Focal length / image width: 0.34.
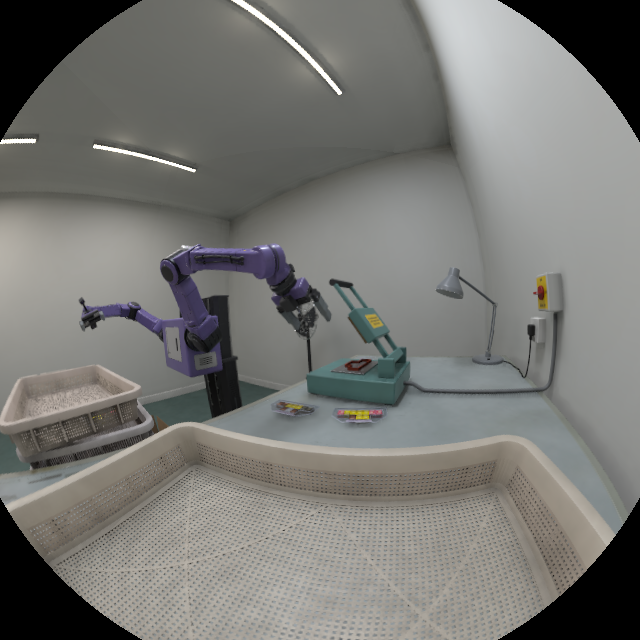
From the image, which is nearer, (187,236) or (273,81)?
(273,81)

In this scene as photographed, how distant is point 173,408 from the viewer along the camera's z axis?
6.845ft

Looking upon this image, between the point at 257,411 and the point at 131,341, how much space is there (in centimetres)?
258.8

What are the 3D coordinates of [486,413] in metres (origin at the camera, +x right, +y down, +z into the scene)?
(0.425, 0.239, 0.415)

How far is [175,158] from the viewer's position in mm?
1468

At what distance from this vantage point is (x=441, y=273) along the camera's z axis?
173.9 centimetres

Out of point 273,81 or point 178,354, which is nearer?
point 178,354

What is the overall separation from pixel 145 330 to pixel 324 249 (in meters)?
2.464

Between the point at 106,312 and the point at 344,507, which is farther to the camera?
the point at 106,312

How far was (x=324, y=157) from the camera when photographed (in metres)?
1.925

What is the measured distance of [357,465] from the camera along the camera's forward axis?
25.2 centimetres

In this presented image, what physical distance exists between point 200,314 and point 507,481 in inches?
34.81

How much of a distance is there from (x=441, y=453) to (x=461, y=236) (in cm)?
199.3

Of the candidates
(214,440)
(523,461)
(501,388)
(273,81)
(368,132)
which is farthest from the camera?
(368,132)

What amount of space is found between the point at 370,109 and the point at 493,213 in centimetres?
129.8

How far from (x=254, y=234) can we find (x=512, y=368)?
128.99 inches

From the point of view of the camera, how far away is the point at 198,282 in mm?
2902

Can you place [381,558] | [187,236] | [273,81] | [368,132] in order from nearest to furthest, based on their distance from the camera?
1. [381,558]
2. [273,81]
3. [368,132]
4. [187,236]

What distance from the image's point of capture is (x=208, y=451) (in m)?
0.313

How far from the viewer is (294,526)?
7.79 inches

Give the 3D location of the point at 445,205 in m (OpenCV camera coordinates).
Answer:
(1.173, -1.070, 1.637)

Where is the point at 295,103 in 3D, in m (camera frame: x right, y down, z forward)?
(-0.193, -1.705, 1.132)

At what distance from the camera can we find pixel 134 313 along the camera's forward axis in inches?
37.24
